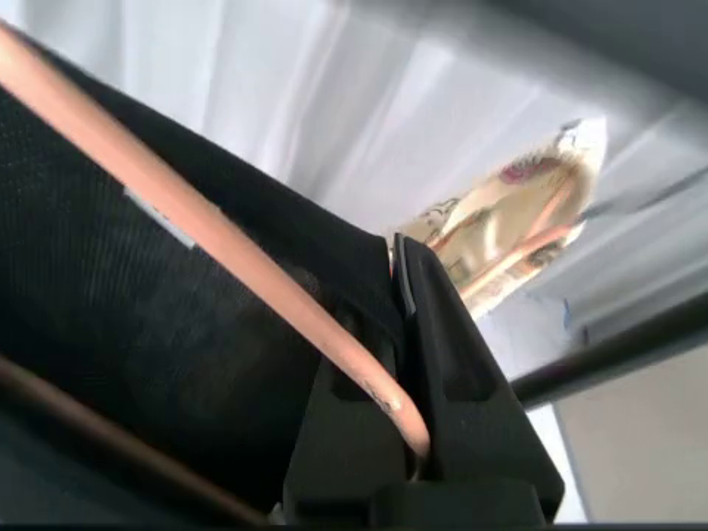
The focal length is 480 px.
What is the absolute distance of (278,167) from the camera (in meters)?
1.075

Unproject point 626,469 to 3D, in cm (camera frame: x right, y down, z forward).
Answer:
(74.5, 56.0, 129.6)

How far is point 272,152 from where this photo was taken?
106.5cm

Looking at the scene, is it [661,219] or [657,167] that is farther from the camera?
[661,219]

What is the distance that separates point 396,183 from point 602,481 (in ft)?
3.397

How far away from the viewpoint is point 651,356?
236 millimetres

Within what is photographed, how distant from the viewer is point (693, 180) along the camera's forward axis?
104.0 cm

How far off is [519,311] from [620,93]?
3.122ft

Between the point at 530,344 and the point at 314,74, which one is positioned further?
the point at 530,344

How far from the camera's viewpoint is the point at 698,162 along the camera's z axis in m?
0.971

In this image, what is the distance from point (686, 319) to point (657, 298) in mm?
1442

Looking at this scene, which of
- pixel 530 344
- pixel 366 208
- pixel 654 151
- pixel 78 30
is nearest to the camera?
pixel 78 30

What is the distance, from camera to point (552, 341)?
166.4cm

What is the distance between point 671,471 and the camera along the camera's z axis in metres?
1.202

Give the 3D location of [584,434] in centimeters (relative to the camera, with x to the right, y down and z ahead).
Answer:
(68.8, 50.4, 141.5)

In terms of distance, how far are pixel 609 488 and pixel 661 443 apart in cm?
20.4

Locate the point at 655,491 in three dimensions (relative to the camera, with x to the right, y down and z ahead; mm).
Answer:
(781, 586, 1222)

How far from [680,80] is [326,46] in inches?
24.05

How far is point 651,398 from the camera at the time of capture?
1.279m

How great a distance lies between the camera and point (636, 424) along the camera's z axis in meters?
1.296

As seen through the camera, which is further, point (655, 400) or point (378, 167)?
point (655, 400)

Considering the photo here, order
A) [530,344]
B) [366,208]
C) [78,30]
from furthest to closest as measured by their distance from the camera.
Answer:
1. [530,344]
2. [366,208]
3. [78,30]

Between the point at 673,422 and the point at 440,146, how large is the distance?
94.4 cm
